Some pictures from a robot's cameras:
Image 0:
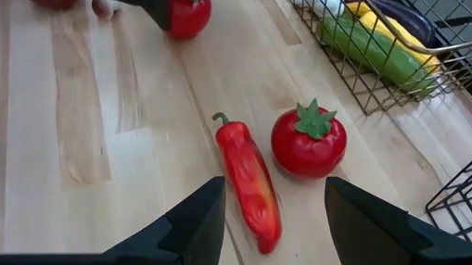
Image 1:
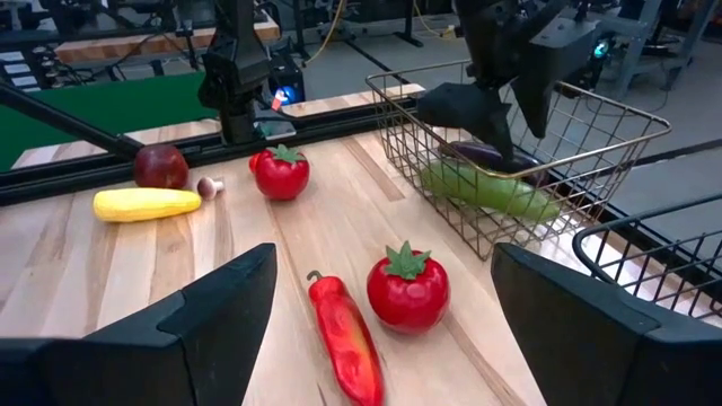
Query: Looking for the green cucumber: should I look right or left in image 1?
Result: Right
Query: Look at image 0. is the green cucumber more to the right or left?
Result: Right
